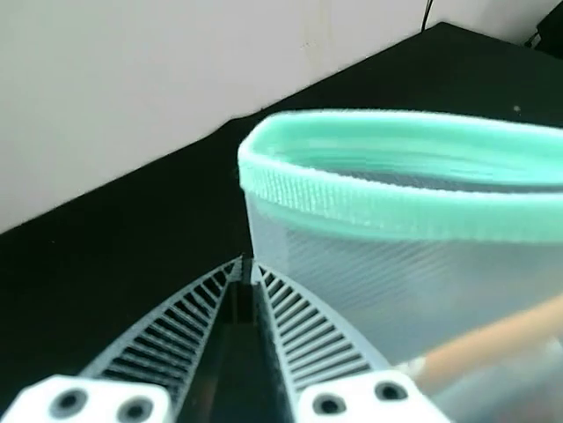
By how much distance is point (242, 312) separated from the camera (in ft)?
0.417

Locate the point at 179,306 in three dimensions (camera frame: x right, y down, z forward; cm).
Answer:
(-2.8, 2.6, 10.9)

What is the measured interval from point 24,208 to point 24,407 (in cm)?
34.7

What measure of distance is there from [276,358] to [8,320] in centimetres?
35.8

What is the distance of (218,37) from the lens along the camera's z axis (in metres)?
0.358

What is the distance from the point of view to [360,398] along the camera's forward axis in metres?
0.074

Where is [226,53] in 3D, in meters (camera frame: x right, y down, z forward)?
(-0.051, -0.148, 0.374)

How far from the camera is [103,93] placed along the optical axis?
0.328 m

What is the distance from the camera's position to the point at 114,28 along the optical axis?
299 millimetres

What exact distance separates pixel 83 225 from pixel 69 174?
77mm

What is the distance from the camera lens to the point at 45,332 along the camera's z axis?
339 millimetres

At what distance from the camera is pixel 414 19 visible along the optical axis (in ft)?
1.707

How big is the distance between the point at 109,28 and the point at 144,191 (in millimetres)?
183

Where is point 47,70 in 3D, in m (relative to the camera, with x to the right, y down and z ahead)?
(-0.170, -0.101, 0.289)

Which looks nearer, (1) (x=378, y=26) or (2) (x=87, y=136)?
(2) (x=87, y=136)

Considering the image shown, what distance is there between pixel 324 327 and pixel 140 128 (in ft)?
1.064

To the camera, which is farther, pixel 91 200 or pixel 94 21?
pixel 91 200

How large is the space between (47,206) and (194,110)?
164 millimetres

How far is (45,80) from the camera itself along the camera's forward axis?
29.2 cm

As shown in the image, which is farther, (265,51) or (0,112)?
(265,51)

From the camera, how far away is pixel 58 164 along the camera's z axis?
0.347 metres
